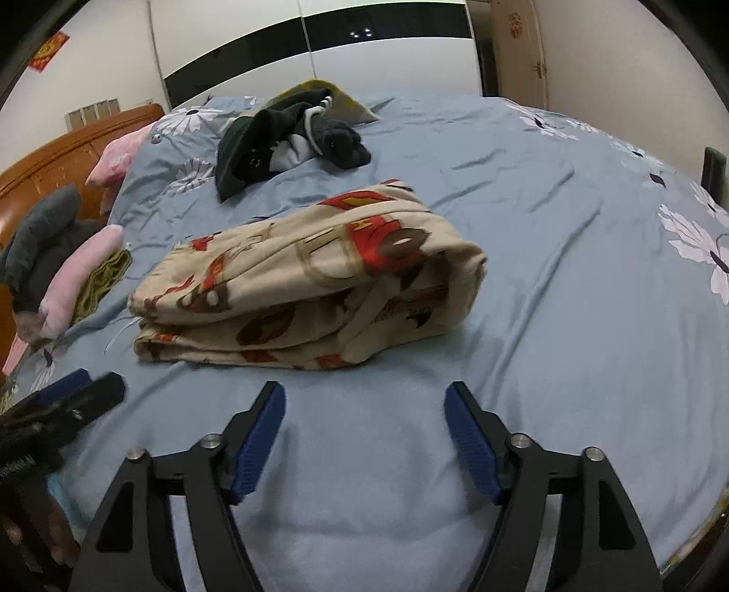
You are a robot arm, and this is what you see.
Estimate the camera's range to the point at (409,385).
126 mm.
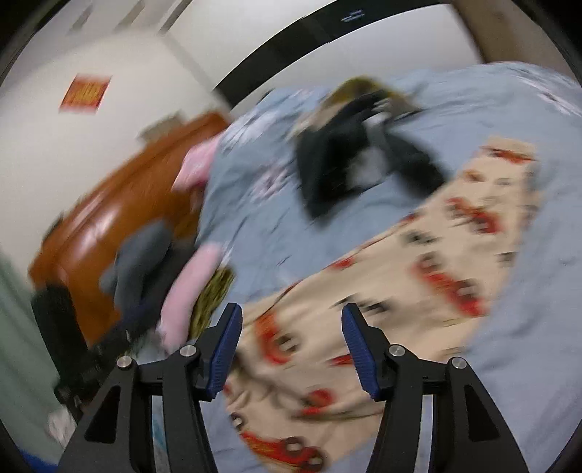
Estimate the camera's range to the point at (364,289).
198 mm.
